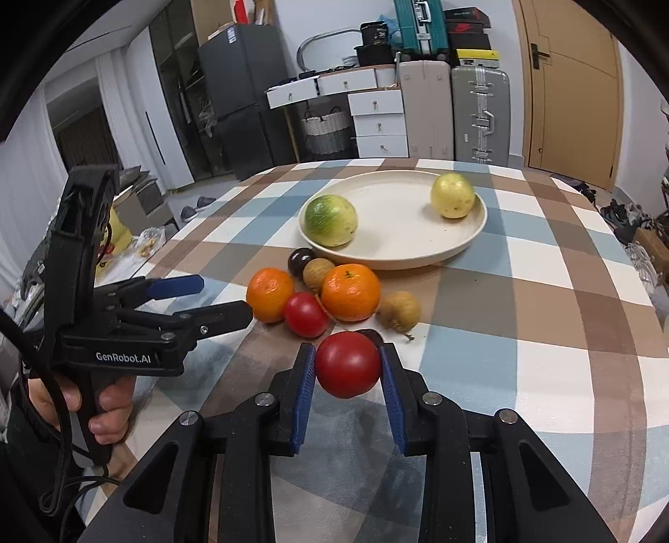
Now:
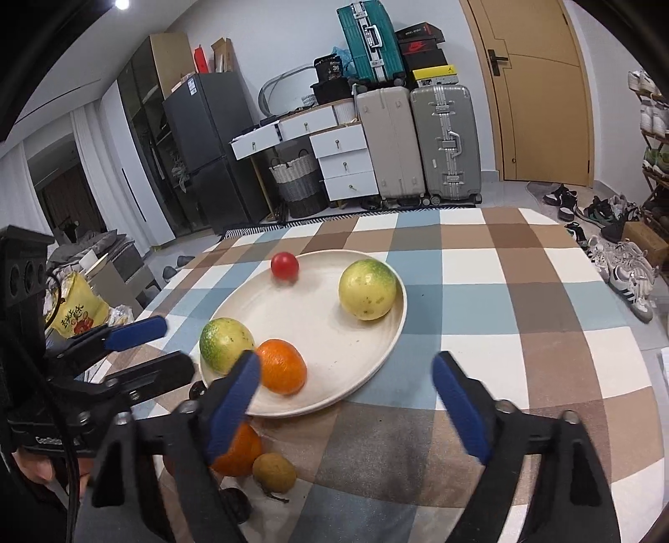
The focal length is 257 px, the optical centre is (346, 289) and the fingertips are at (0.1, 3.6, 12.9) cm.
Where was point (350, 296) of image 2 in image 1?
[444, 195]
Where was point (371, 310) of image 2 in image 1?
[460, 207]
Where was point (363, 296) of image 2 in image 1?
[455, 196]
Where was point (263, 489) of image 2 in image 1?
[393, 324]
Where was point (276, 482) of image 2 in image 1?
[409, 314]
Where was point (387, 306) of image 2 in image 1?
[468, 210]
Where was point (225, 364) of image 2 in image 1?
[338, 228]
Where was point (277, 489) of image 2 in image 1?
[408, 323]
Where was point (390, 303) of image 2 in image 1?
[470, 208]
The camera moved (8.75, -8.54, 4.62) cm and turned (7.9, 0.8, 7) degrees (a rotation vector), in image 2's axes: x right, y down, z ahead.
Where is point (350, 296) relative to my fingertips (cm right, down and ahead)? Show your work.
Match in image 1: (444, 195)
Lens distortion: too large to triangulate
Estimated depth ≈ 21.4 cm
Right of the camera = (x - centre x) × depth / focal length = (350 - 346) × 21.4 / 257 = 0.3 cm
Down from the camera = (y - centre y) × depth / focal length = (296 - 289) × 21.4 / 257 = 0.6 cm
Offset = (right, down, depth) - fingertips = (0.3, 0.6, 21.4) - (0.1, 3.6, 12.9) = (0.2, -3.0, 8.5) cm
Would the fingertips close on that exact spot? no
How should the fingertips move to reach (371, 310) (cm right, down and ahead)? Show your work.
Match in image 1: (460, 207)
Lens distortion: too large to triangulate
Estimated depth ≈ 21.2 cm
Right of the camera = (x - centre x) × depth / focal length = (371 - 346) × 21.2 / 257 = 2.1 cm
Down from the camera = (y - centre y) × depth / focal length = (310 - 289) × 21.2 / 257 = 1.7 cm
Offset = (right, down, depth) - fingertips = (2.1, 1.7, 21.2) - (0.1, 3.6, 12.9) = (2.0, -1.9, 8.3) cm
Would the fingertips close on that exact spot? no
